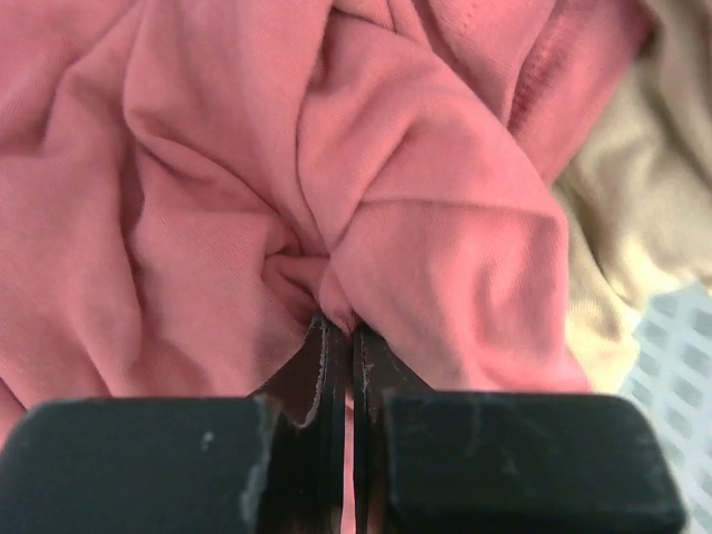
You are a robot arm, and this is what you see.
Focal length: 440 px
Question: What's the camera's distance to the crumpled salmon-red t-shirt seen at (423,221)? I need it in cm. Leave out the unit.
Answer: 10.5

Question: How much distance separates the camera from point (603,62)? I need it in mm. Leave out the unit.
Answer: 93

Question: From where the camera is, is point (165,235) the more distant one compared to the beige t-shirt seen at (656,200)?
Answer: Yes

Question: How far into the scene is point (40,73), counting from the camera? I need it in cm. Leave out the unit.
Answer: 12.2

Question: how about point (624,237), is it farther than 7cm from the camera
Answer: Yes

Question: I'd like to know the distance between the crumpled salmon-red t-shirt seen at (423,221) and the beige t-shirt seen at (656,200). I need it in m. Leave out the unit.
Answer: 0.050

